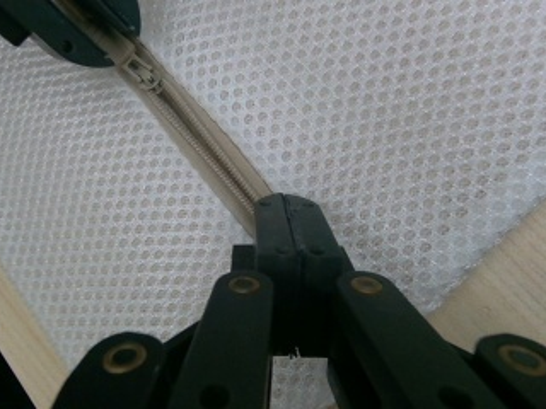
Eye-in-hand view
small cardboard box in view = No.
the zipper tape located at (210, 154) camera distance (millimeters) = 104
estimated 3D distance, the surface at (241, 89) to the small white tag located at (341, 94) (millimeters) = Not in view.
